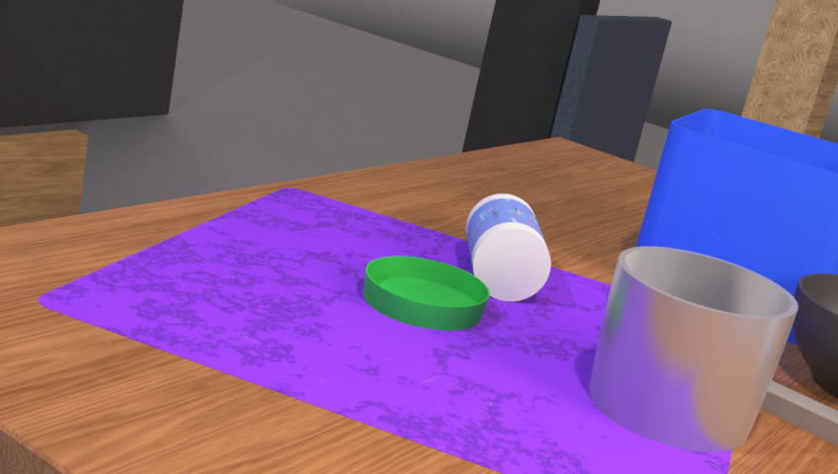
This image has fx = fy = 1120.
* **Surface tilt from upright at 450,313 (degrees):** 4
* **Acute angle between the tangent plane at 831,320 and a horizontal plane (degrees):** 89
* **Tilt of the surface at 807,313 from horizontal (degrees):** 85
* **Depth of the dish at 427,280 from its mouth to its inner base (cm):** 1.6
